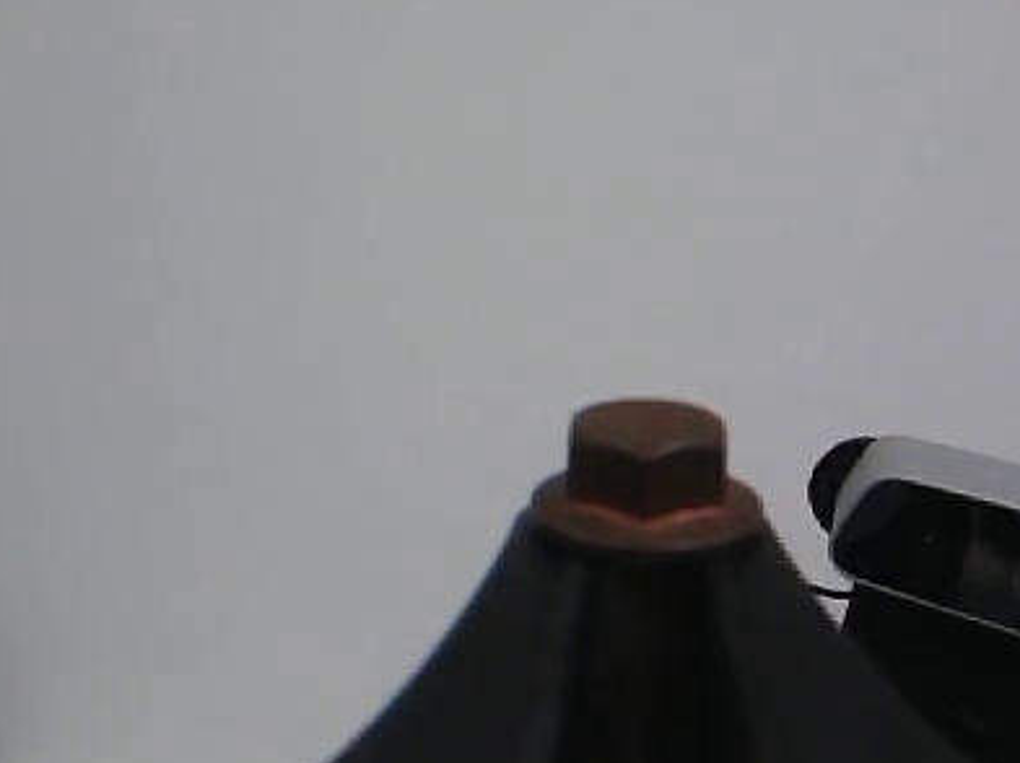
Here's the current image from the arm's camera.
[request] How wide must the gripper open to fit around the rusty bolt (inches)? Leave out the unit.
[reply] 0.5
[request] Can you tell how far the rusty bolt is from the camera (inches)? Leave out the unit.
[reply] 4.3
